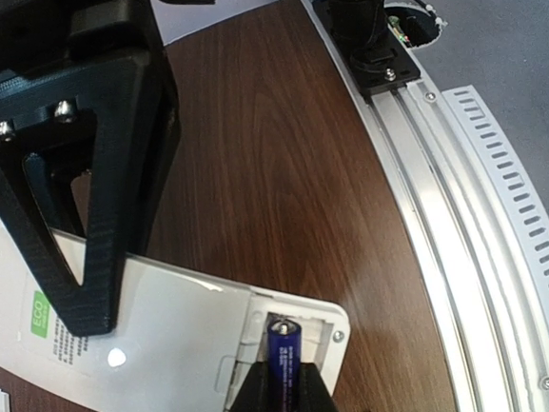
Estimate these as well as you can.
> Where along the depth axis is the spot at pixel (205, 27), counting from the camera?
A) 8.8 inches
B) 18.6 inches
C) 39.0 inches
B)
> Do you think the spot at pixel (484, 318) or the spot at pixel (155, 302) is closer to the camera?
A) the spot at pixel (155, 302)
B) the spot at pixel (484, 318)
A)
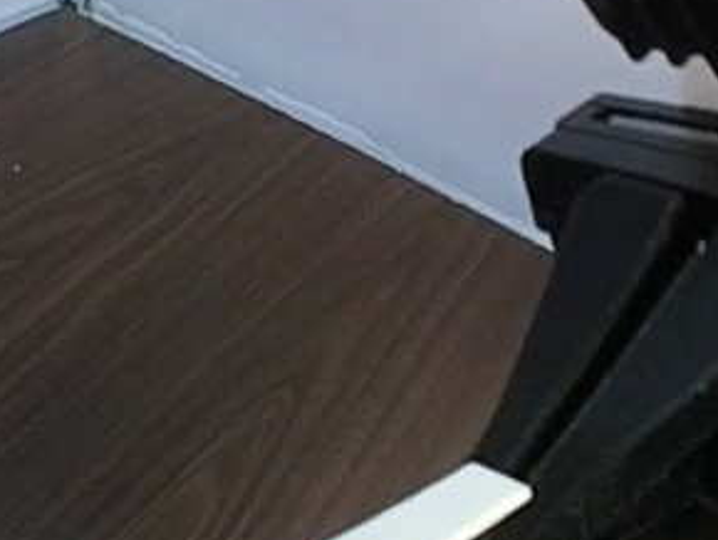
> Where along the depth axis is the spot at pixel (446, 33), counting from the camera?
A) 5.4 inches
B) 11.9 inches
C) 26.2 inches
C)
> Do you think the spot at pixel (375, 3) or the spot at pixel (454, 459) is closer to the camera?
A) the spot at pixel (375, 3)
B) the spot at pixel (454, 459)
B)
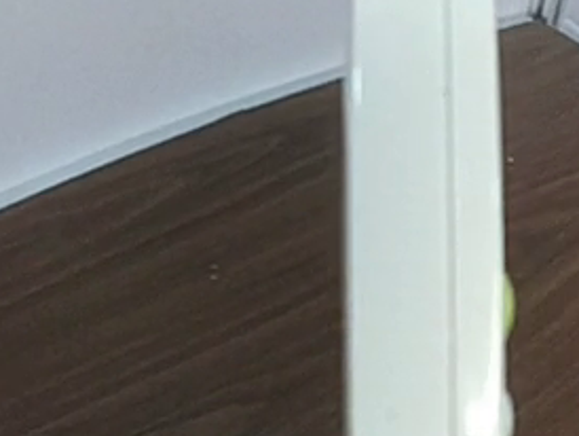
> Where along the depth axis is the spot at pixel (260, 187), counting from the camera?
A) 13.2 inches
B) 8.7 inches
C) 19.8 inches
D) 5.8 inches
C)
> Do you think the spot at pixel (239, 322) or the spot at pixel (518, 219) is closer to the camera?
A) the spot at pixel (518, 219)
B) the spot at pixel (239, 322)
B)
